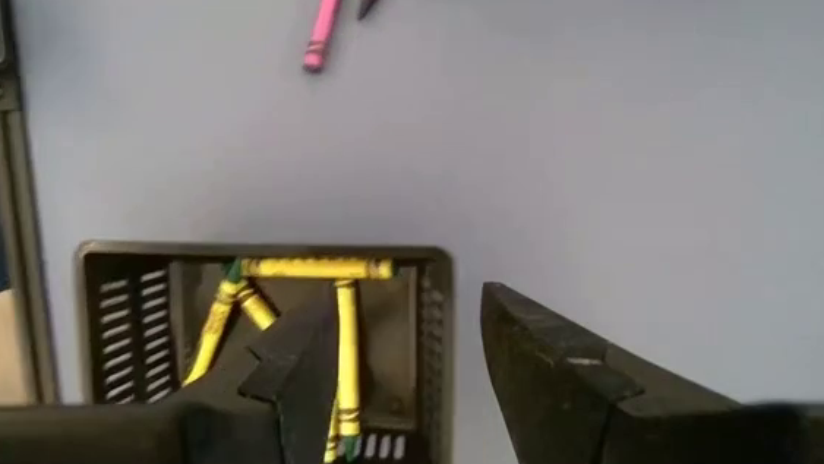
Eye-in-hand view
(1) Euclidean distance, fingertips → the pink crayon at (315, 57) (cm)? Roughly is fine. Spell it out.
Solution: Fifteen centimetres.
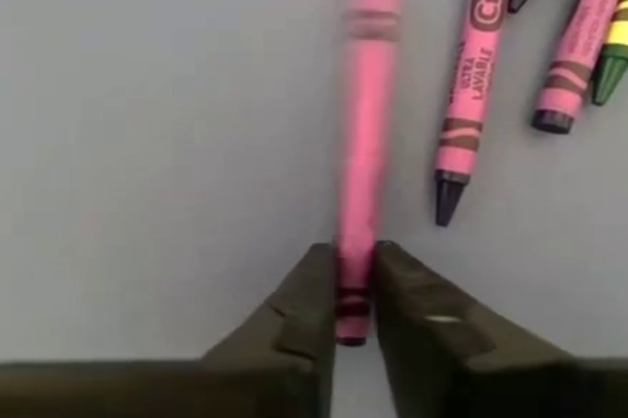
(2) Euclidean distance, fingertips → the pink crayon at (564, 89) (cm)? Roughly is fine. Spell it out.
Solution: Six centimetres.
